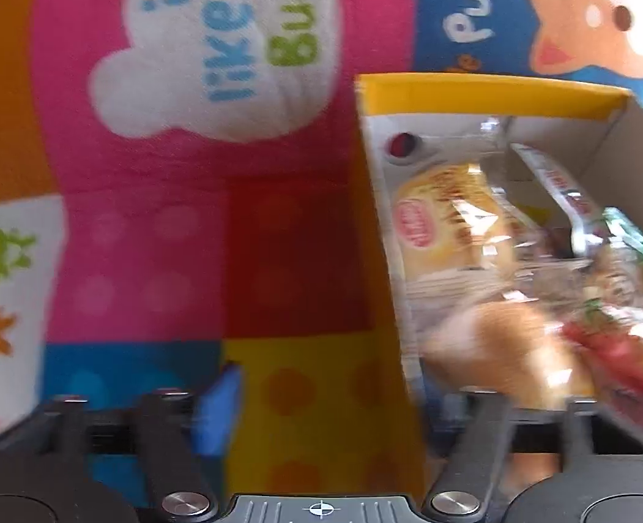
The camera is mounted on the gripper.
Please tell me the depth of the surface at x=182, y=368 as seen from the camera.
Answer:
About 8.1 inches from the camera.
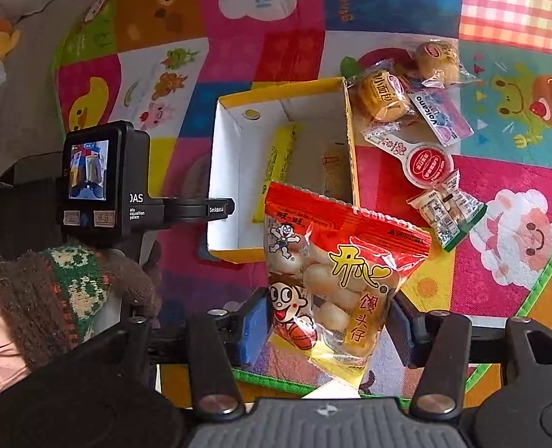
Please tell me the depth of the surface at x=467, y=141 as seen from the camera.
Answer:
About 15.9 inches from the camera.
